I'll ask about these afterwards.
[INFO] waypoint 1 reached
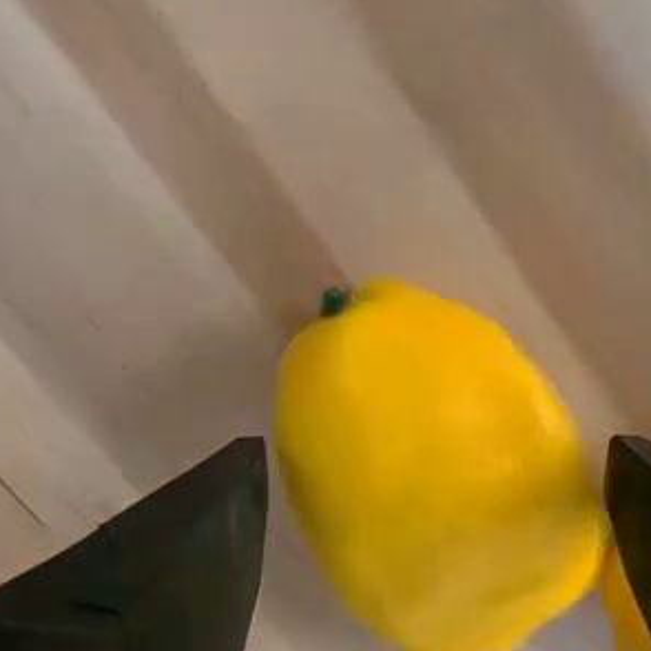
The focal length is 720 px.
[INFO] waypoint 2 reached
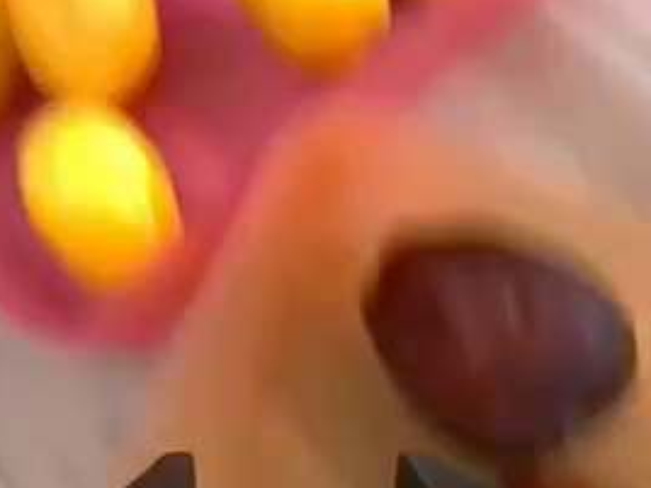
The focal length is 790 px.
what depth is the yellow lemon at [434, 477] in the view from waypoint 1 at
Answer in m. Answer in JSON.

{"result_m": 0.102}

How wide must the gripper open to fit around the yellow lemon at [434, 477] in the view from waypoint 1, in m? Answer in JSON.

{"result_m": 0.044}

